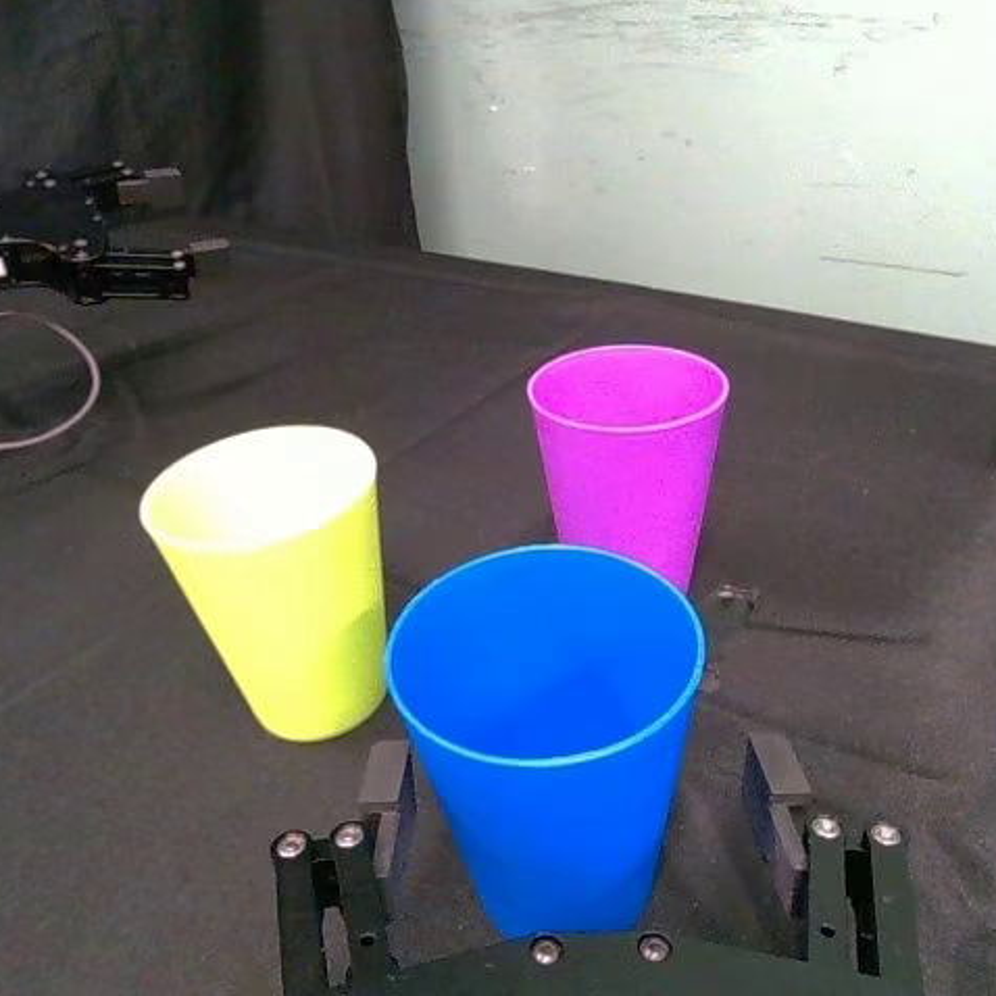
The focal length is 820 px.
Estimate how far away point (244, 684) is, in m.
0.240
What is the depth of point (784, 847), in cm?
15.2
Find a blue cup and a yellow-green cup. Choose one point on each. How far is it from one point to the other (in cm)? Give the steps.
Blue cup: at (546, 705), depth: about 21.5 cm
Yellow-green cup: at (271, 576), depth: about 20.5 cm
Gap in the image plane: about 7.7 cm
Depth gap = 21.5 - 20.5 = 1.0 cm
Straight-line distance = sqrt(gap in the image plane^2 + depth gap^2) = sqrt(7.7^2 + 1.0^2) = 7.8 cm
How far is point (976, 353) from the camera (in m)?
0.450
